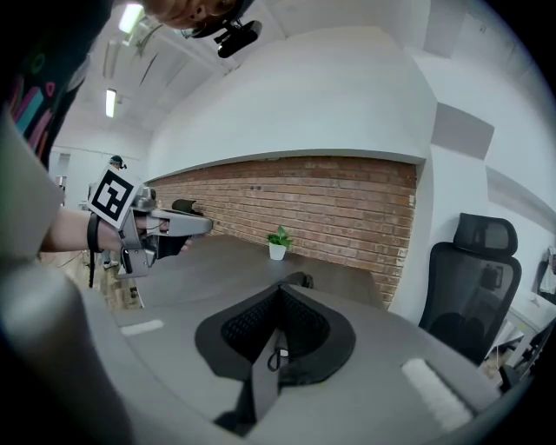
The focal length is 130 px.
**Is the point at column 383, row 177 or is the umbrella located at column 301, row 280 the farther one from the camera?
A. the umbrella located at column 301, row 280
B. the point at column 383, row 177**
B.

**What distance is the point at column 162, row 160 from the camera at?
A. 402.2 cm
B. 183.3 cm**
B.

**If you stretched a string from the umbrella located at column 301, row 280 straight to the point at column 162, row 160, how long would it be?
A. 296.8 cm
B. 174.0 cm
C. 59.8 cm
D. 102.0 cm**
A.

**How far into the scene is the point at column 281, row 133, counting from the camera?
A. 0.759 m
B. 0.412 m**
A.

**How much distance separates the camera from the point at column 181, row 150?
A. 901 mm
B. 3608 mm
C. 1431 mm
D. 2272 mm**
C.

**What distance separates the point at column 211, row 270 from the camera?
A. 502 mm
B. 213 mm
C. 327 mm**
A.

